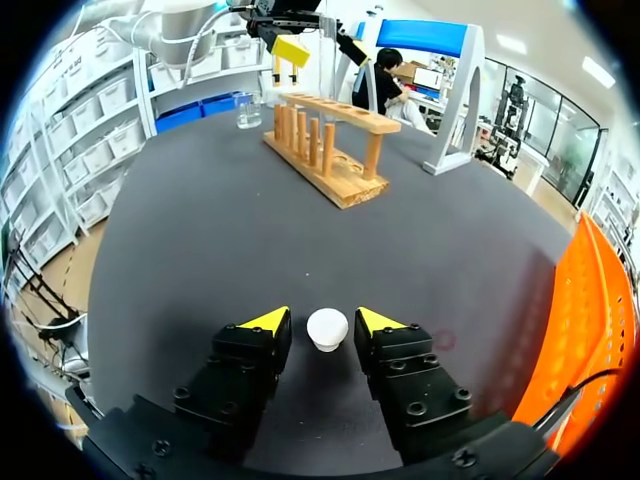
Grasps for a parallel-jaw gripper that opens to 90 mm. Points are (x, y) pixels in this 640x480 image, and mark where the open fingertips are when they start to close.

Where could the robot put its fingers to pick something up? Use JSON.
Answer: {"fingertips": [[291, 334], [360, 337]]}

